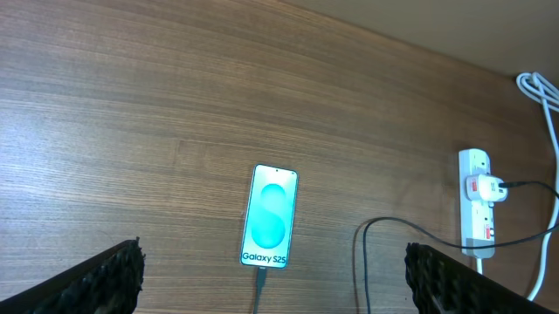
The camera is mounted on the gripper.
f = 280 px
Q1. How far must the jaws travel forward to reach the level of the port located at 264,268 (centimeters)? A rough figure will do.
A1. 22cm

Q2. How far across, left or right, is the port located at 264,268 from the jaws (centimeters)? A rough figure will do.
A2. left: 2cm

